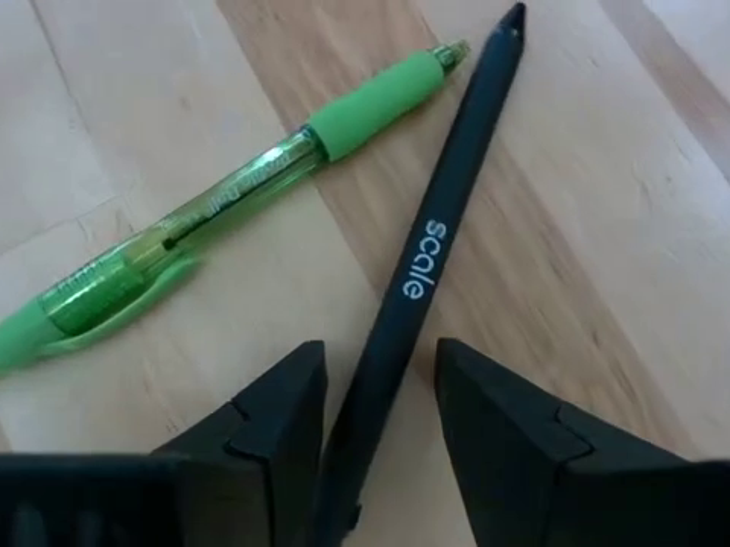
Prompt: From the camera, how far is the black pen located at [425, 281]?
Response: 102 mm

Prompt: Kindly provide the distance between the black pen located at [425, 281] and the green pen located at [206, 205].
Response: 49 mm

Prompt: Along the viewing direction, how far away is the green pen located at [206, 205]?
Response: 105 mm

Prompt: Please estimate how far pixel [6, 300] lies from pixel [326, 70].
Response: 87 mm

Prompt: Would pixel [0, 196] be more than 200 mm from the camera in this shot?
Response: No

